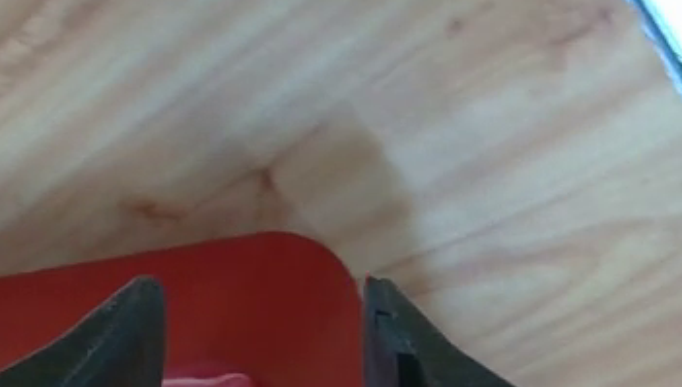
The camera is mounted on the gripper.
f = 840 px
Point <587, 382> lies at roughly 23.9 centimetres from the camera.
Point <642, 319> lies at roughly 22.6 centimetres from the camera.
Point <148, 300> lies at roughly 13.5 centimetres from the camera.
Point <451, 203> lies at roughly 22.1 centimetres from the camera.
Point <84, 284> lies at roughly 24.5 centimetres from the camera.
Point <290, 4> lies at roughly 20.3 centimetres from the camera.
Point <136, 67> sits 22.1 centimetres from the camera.
